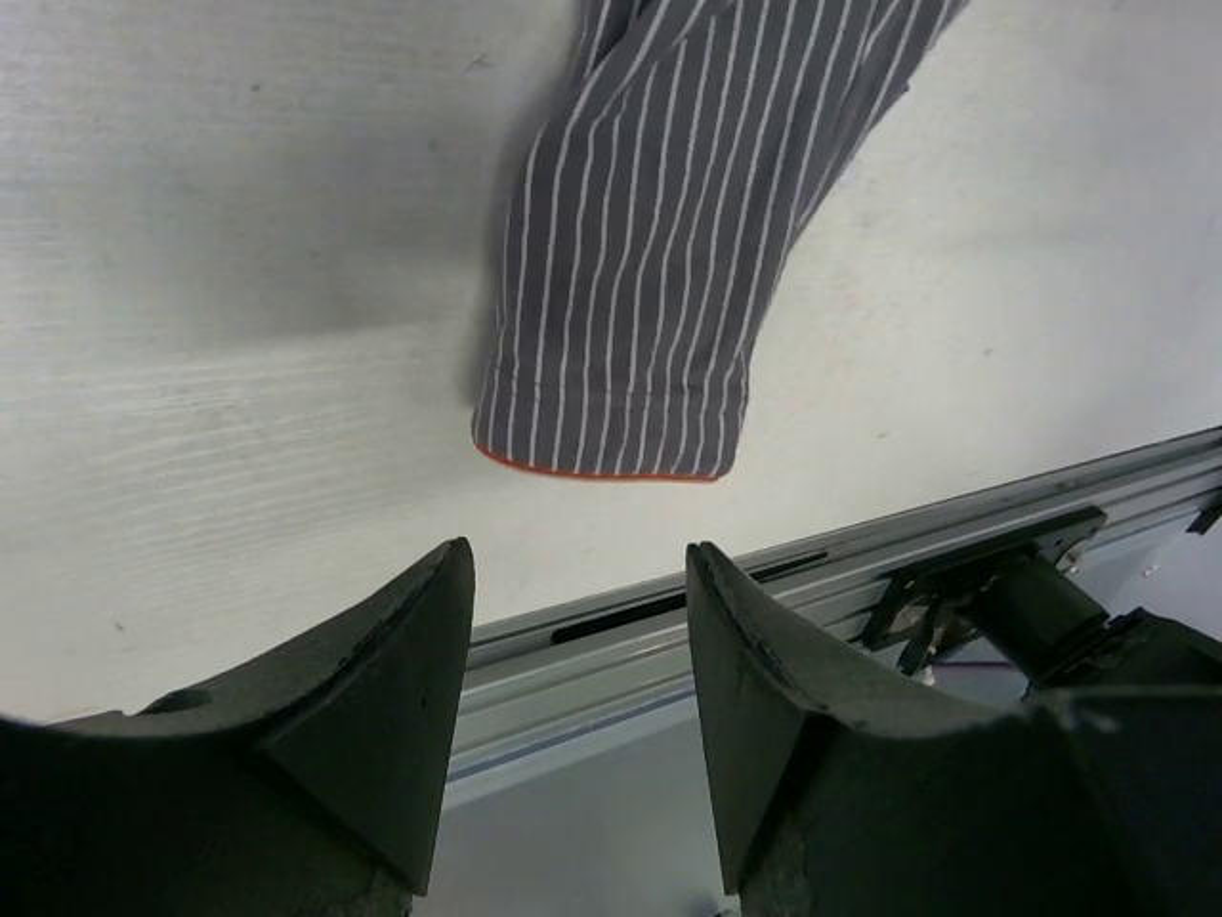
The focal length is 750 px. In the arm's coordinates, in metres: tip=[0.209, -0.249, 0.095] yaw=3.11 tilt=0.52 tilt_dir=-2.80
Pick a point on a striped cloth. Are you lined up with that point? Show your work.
Striped cloth: pixel (715, 115)
Spot straight below the gripper: (454, 360)
Gap right in the image ≈ 0.066 m
Gap up in the image ≈ 0.059 m
Image right, in the arm's axes = (cos(yaw), sin(yaw)) = (cos(3.11), sin(3.11)) = (-1.000, 0.032)
Image up, in the arm's axes = (-sin(yaw), cos(yaw)) = (-0.032, -1.000)
Move = gap right × image right + gap up × image up = 0.066 × (-1.000, 0.032) + 0.059 × (-0.032, -1.000) = (-0.068, -0.057) m
Goal = tip + move = (0.209, -0.249) + (-0.068, -0.057) = (0.141, -0.306) m
Length of the move = √((-0.068)² + (-0.057)²) = 0.089 m
Lined up (within 0.02 m)? 0.089 ≥ 0.02, so no
